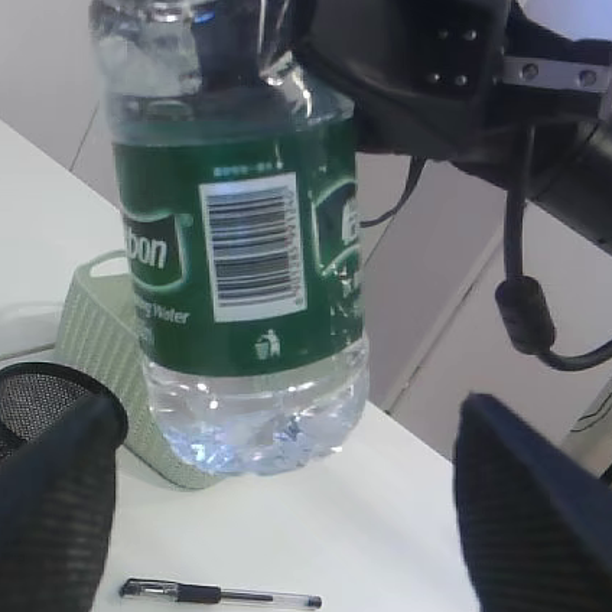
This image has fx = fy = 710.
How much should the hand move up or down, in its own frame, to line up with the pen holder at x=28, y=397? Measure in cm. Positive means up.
-15
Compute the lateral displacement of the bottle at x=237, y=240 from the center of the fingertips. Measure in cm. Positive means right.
-1
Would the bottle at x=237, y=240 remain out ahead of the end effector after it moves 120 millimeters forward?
No.
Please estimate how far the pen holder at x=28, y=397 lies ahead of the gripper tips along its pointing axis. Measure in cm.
26
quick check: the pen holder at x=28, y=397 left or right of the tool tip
left
